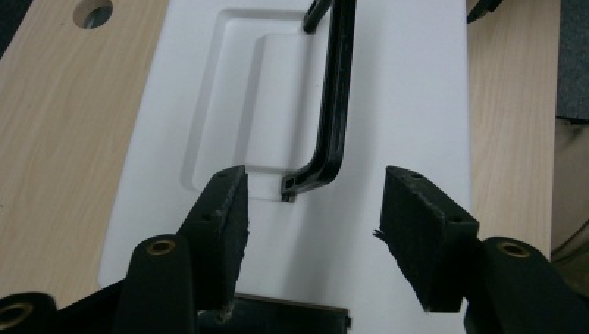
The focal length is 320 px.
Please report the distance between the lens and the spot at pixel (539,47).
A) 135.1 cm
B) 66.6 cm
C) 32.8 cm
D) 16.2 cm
C) 32.8 cm
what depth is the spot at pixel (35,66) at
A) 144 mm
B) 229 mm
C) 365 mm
C) 365 mm
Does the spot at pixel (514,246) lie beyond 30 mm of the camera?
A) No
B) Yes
B) Yes
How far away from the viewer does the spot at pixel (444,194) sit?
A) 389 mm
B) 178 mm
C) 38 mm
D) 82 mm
D) 82 mm
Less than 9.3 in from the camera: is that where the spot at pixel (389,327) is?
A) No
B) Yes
B) Yes
